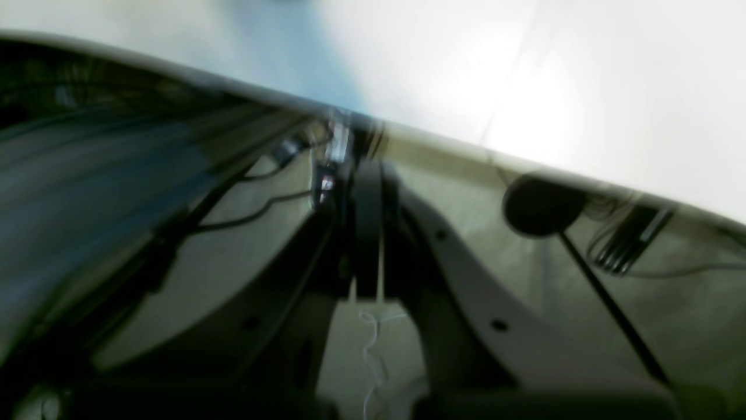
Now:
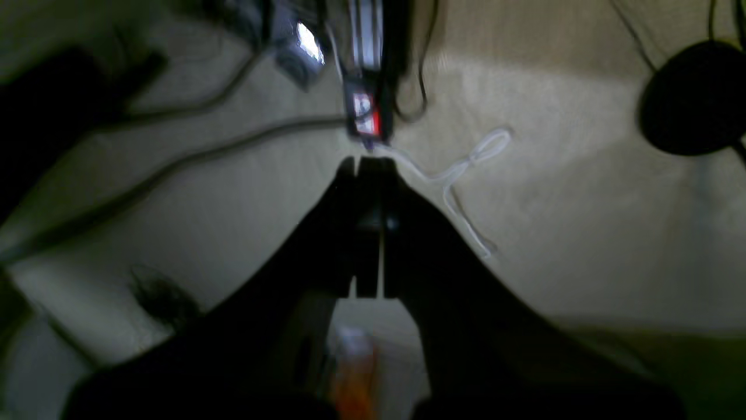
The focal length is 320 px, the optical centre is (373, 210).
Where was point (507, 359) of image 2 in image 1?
on the gripper
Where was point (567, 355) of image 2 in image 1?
on the gripper
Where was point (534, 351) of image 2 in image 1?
on the gripper
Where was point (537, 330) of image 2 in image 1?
on the gripper
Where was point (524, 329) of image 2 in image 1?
on the gripper
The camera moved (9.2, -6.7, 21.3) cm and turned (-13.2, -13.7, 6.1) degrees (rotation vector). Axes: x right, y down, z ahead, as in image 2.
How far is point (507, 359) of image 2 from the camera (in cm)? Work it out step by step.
In image 1: it moves with the camera, so can't triangulate
Depth by eye ≈ 5.0 cm
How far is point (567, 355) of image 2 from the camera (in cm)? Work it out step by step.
In image 1: it moves with the camera, so can't triangulate
Depth by eye ≈ 5.2 cm
